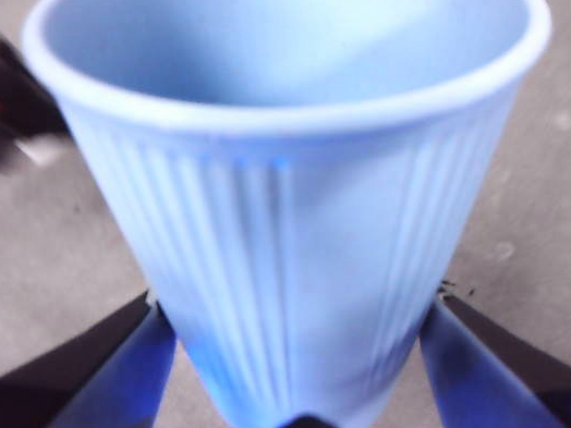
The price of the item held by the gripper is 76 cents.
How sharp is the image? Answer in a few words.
Rather soft and blurry.
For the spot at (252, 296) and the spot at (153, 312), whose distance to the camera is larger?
That would be the spot at (153, 312).
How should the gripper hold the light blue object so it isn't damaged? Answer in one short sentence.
Grip its sides gently so the thin wall doesn't get squeezed out of shape.
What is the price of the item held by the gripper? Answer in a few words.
76 cents
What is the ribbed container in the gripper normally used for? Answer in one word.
Drinking
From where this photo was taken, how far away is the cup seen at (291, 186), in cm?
5.9 cm from the camera.
